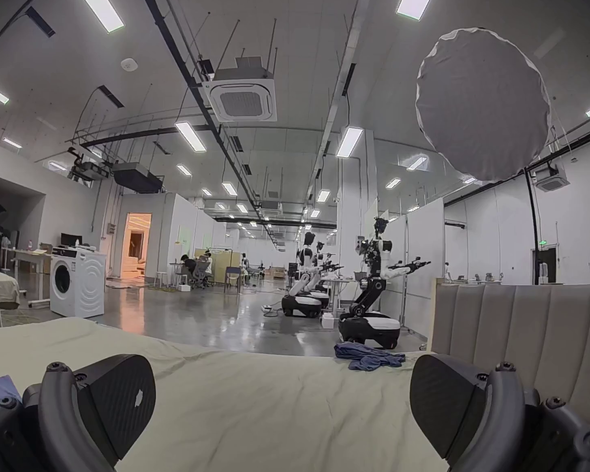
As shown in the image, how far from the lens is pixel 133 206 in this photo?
682.8 cm

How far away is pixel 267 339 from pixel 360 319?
3.796 ft

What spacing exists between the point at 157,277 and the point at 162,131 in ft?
14.896

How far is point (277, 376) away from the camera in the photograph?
70.8cm

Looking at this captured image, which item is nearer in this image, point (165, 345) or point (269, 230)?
point (165, 345)

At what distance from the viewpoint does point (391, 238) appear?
13.038 ft

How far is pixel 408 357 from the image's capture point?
2.962 feet

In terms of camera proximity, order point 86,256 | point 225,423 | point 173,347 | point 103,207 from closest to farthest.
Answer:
point 225,423
point 173,347
point 86,256
point 103,207

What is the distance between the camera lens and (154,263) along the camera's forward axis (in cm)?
664.4

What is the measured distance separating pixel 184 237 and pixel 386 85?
765.6cm

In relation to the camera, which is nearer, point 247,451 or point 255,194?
point 247,451

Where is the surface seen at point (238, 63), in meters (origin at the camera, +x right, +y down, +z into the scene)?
(-1.227, -4.029, 4.298)

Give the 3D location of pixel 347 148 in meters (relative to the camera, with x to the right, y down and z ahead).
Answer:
(1.161, -1.932, 4.826)

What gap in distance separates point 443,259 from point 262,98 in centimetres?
332.9

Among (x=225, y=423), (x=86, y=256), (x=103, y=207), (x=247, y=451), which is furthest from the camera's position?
(x=103, y=207)

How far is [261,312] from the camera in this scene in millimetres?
4363

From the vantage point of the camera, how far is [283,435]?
0.382 m

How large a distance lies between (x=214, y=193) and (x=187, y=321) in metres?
6.260

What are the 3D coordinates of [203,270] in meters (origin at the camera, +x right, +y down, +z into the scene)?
(-2.901, 1.085, 6.856)

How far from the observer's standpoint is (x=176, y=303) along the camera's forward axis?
4.198 metres

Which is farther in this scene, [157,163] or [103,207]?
[157,163]

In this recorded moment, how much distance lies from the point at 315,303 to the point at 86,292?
11.972 ft

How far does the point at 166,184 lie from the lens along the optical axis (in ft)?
25.197
